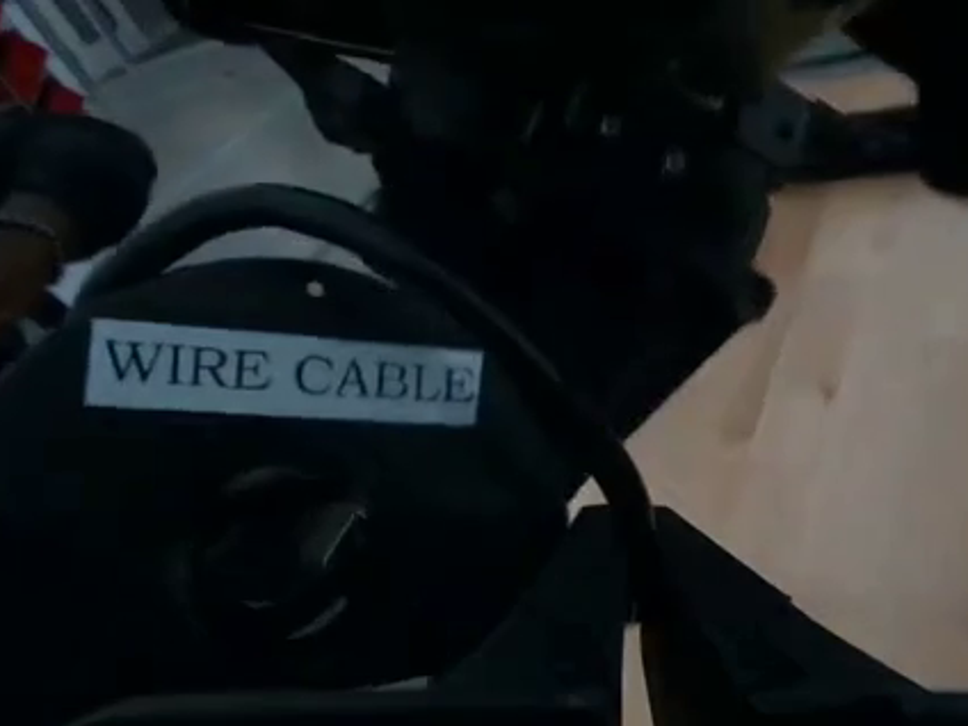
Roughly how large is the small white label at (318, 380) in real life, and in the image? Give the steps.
Real size ≈ 5.3 cm
Edges: (89, 362), (478, 394)
Apparent size = √((478 - 89)² + (394 - 362)²) = 390 px
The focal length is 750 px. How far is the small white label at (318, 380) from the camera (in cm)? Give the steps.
Distance from the camera = focal length × real size / apparent size = 750 × 5.3 / 390 = 10.2 cm
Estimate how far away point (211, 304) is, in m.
0.102
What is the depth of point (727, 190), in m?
0.102
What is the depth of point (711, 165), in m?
0.099
